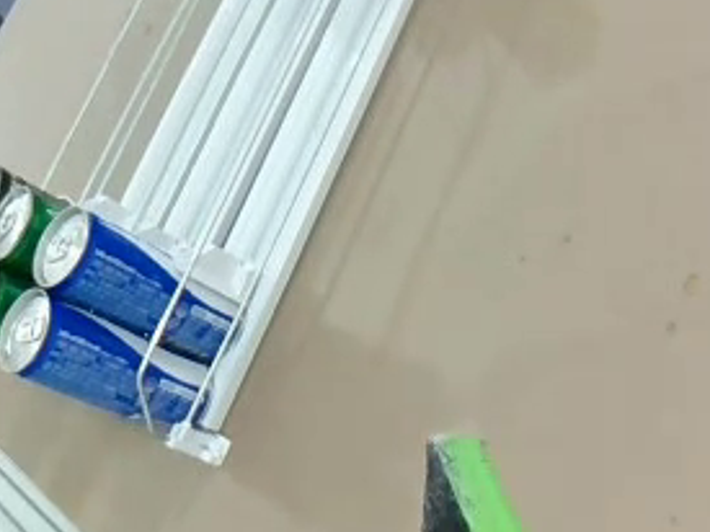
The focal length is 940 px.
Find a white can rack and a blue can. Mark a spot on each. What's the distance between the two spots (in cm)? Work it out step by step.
White can rack: pixel (228, 135), depth ~ 70.6 cm
Blue can: pixel (91, 264), depth ~ 52.6 cm
Gap in the image plane ~ 11.8 cm
Depth gap = 70.6 - 52.6 = 18.0 cm
Total distance = sqrt(gap in the image plane**2 + depth gap**2) = sqrt(11.8**2 + 18.0**2) = 21.5 cm
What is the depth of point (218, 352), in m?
0.600
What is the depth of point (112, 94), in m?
0.879
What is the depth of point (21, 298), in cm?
54.6
